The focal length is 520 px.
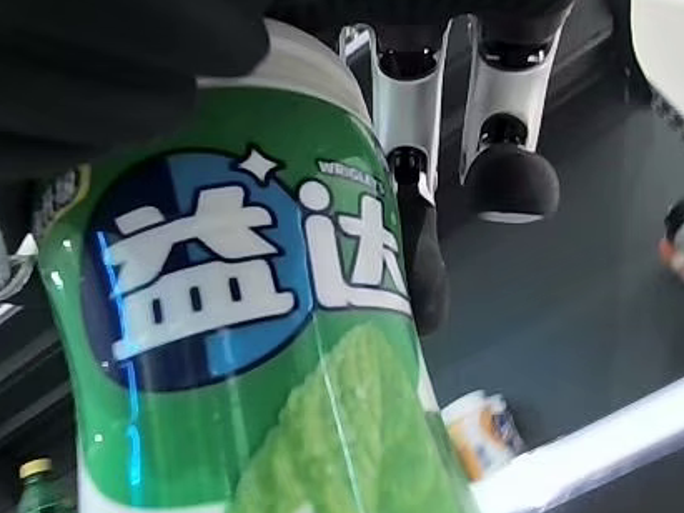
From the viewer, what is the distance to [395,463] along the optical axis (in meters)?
0.072

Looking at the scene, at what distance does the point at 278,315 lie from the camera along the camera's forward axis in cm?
7.2

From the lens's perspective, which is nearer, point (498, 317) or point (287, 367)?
point (287, 367)

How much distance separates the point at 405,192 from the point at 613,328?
558 mm

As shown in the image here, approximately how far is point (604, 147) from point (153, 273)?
699 millimetres

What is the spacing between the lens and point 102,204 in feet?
0.254

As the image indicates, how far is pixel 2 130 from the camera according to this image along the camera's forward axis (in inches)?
2.47

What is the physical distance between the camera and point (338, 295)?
0.251 feet

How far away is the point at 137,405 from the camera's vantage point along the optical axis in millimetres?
70

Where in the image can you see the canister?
(278,378)

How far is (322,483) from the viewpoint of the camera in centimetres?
6.7

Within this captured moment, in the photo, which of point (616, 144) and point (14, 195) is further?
point (616, 144)

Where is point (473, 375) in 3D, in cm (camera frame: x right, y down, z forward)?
(16.4, 14.8, 65.5)

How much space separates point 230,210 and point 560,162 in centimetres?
68.3

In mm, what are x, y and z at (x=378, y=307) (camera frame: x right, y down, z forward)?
(6, 8, 81)

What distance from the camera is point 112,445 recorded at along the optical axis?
7.1 cm

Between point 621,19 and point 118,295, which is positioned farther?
point 621,19

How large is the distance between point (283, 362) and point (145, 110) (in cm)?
3.7
